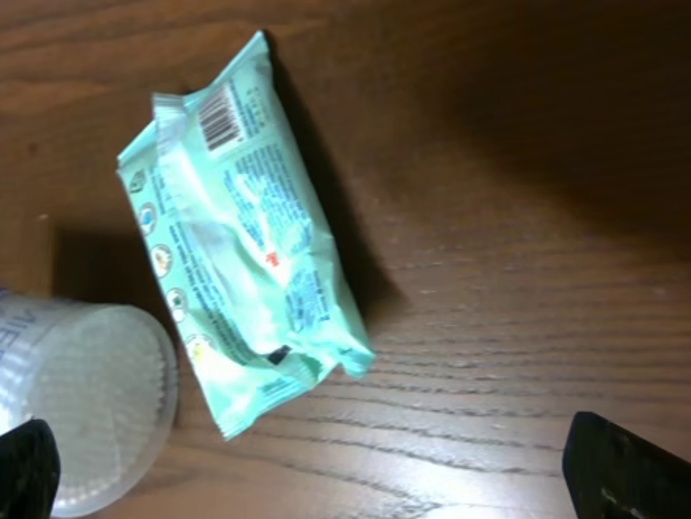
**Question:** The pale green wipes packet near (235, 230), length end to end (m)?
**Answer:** Approx. 0.126 m.

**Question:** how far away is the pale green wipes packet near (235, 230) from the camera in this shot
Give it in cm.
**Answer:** Approx. 18.3 cm.

